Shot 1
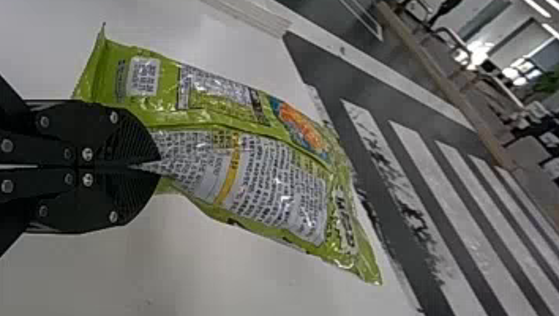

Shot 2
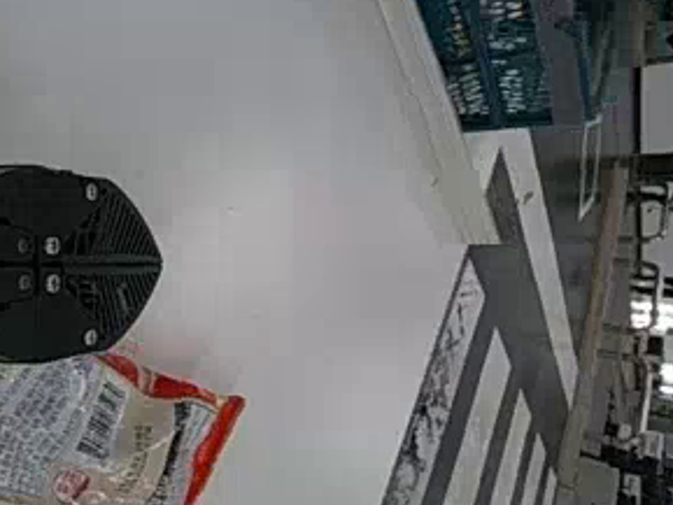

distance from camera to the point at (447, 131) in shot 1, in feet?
15.5 feet.
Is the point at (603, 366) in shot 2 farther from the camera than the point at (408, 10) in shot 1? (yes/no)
No.
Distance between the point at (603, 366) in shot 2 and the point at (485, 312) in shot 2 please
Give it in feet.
16.2 feet.
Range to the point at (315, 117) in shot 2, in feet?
1.3 feet.
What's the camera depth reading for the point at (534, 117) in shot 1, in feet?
25.8 feet.
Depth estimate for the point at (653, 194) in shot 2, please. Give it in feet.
25.4 feet.
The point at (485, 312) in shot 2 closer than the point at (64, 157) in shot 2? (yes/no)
No.
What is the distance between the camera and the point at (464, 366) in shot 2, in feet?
9.6 feet.
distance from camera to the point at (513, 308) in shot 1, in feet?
8.4 feet.
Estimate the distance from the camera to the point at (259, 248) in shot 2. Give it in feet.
1.2 feet.
